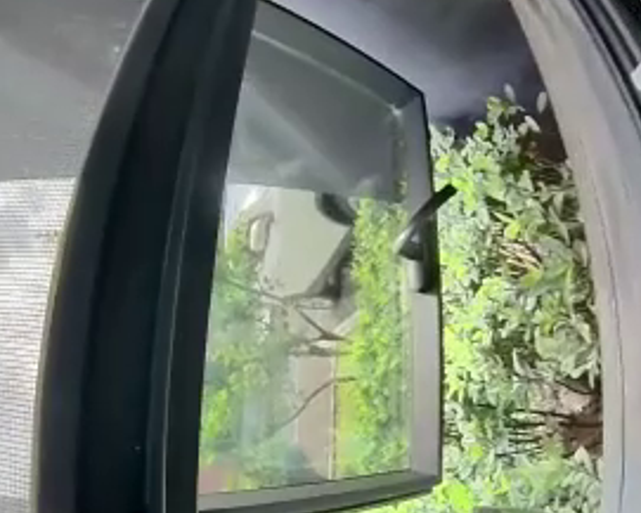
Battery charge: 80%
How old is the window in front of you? Can't tell from the photo.
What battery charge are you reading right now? My battery charge is at 80%.
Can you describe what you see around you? I see a dark-framed glass pane that looks like an open window, with a dark handle on its edge. There is leafy greenery on the right, and more greenery shows in the glass. A fine mesh, like an insect screen, is on the left.
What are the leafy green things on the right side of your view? They are bushes or similar leafy plants.
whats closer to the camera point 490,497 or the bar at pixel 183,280 bar at pixel 183,280
